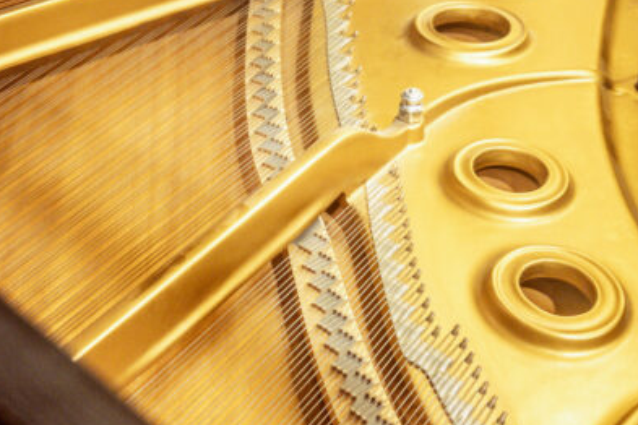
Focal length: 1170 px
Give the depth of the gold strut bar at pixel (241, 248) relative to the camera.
1202 millimeters.
